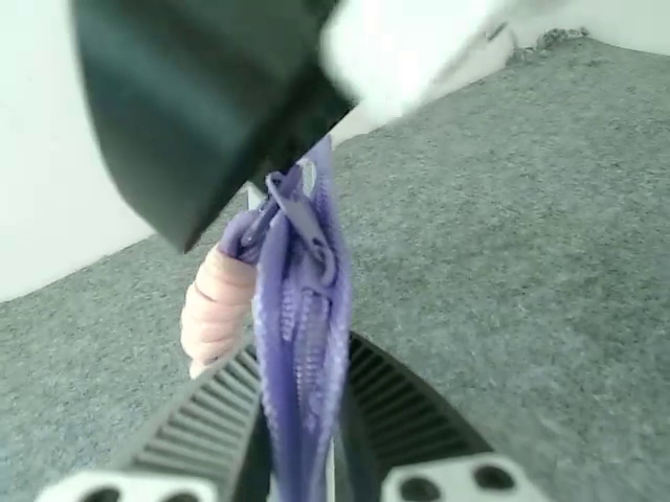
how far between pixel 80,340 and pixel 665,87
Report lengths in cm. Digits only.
67.0

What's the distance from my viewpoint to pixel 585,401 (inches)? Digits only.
11.1

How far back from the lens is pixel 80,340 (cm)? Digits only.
40.0

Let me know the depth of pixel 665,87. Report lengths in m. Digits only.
0.546

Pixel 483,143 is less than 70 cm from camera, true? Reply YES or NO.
YES

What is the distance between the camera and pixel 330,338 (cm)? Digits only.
10.8

